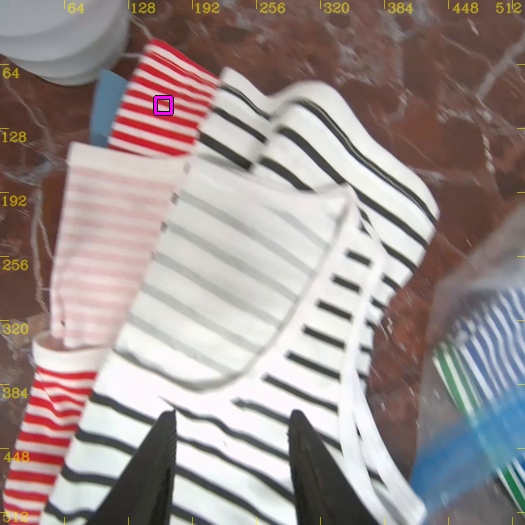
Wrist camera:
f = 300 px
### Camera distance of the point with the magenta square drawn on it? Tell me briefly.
Roughly 7.5 inches.

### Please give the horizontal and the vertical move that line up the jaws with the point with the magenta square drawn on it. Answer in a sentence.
The move is 1.7 inches to the left and 3.4 inches up.

